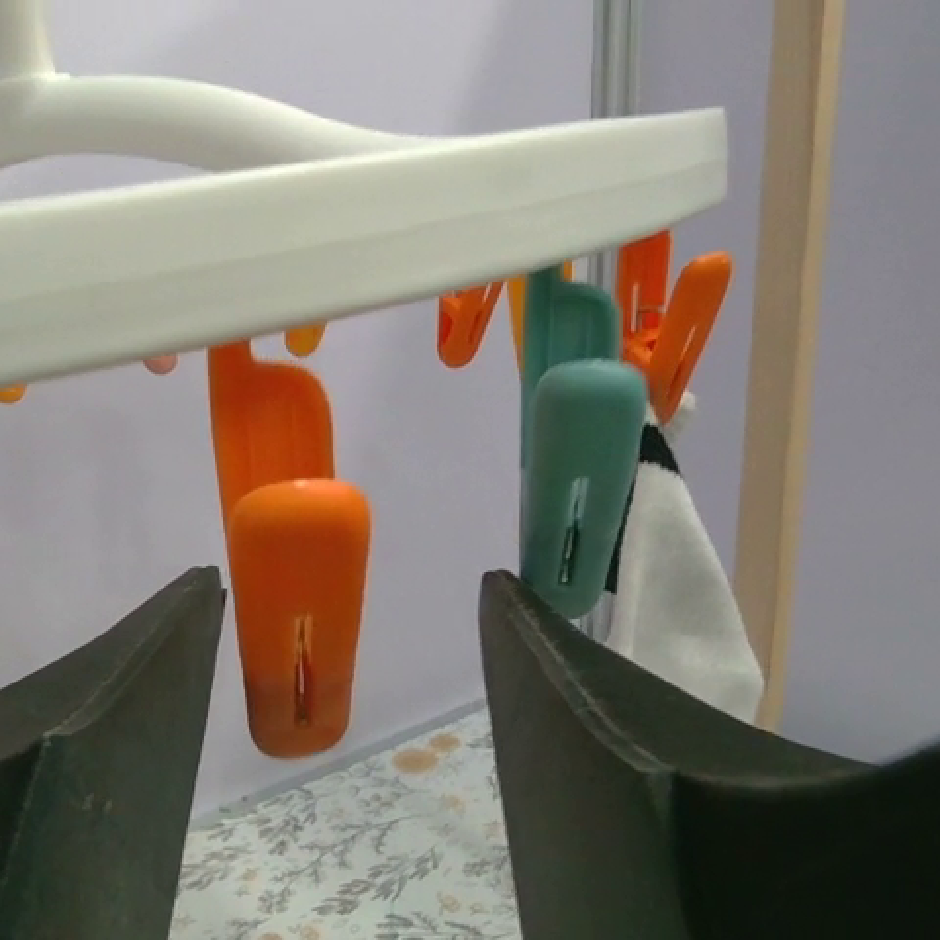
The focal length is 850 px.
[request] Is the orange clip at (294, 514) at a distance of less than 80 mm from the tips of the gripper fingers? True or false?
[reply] true
